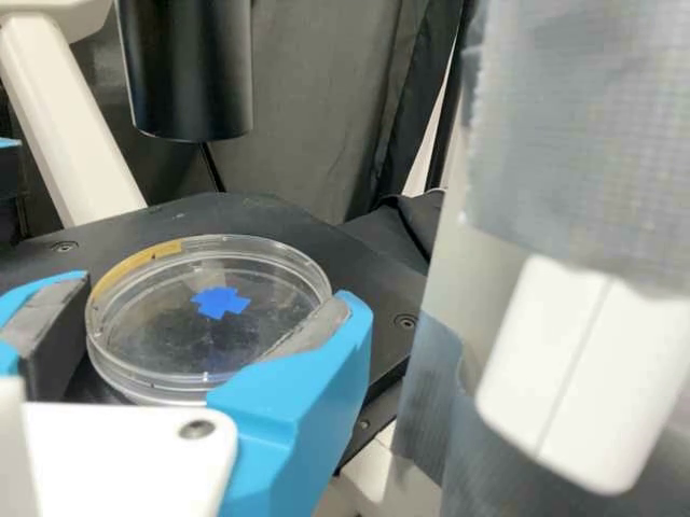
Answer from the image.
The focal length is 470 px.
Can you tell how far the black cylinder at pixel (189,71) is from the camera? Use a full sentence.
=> As far as I can tell, the black cylinder at pixel (189,71) is 16.1 centimeters from the camera.
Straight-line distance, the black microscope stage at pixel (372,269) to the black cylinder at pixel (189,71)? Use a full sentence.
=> As the crow flies, the black microscope stage at pixel (372,269) to the black cylinder at pixel (189,71) is 13.4 centimeters.
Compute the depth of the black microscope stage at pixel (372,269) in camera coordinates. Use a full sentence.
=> The camera is separated from the black microscope stage at pixel (372,269) by 25.4 centimeters.
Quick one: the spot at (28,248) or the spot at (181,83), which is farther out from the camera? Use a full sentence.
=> Of the spot at (181,83) and the spot at (28,248), the more distant from the viewpoint is the spot at (28,248).
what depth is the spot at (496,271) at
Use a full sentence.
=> From where the picture was taken, the spot at (496,271) is about 8.9 centimeters away.
